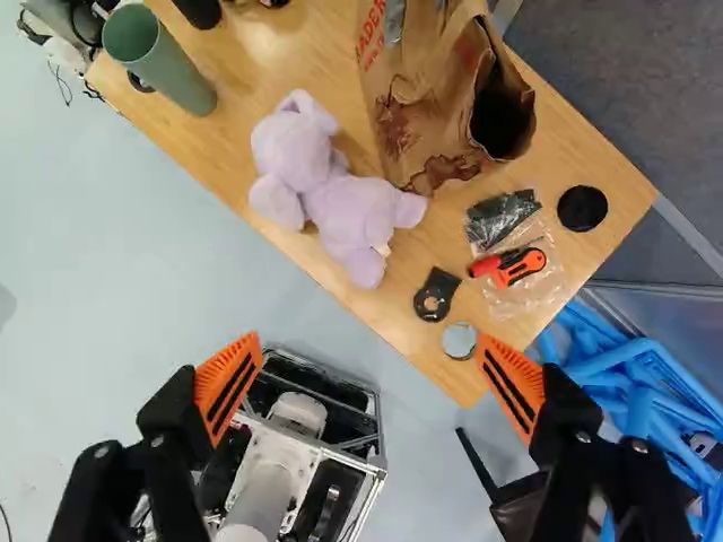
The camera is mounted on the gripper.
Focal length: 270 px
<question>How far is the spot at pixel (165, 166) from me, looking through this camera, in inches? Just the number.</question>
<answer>48.4</answer>
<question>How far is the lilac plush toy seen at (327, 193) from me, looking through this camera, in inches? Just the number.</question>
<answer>16.6</answer>
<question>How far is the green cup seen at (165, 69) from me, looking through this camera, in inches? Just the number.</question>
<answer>15.5</answer>
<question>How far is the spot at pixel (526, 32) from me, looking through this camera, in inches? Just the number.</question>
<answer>19.8</answer>
